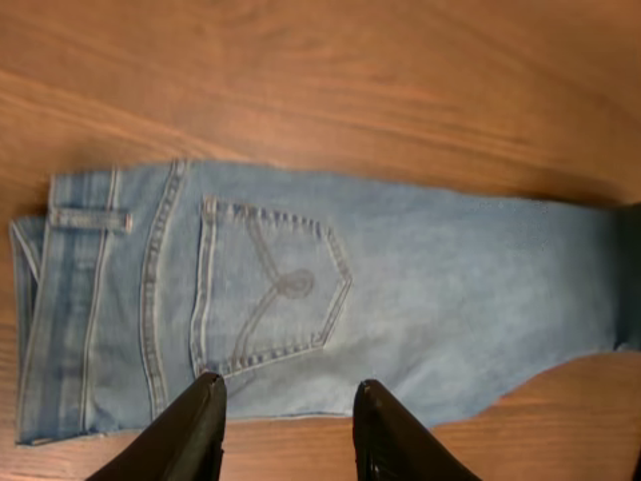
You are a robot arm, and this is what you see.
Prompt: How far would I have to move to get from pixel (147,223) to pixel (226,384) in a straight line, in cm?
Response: Looks like 14.7 centimetres.

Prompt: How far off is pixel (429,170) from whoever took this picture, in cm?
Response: Looks like 45.0 centimetres.

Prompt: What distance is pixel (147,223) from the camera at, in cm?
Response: Roughly 33.0 centimetres.

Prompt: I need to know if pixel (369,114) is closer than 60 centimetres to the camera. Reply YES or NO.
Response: YES

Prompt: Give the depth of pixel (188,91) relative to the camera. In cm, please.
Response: The camera is 34.7 centimetres from pixel (188,91).

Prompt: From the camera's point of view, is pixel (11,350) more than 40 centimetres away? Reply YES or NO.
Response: NO

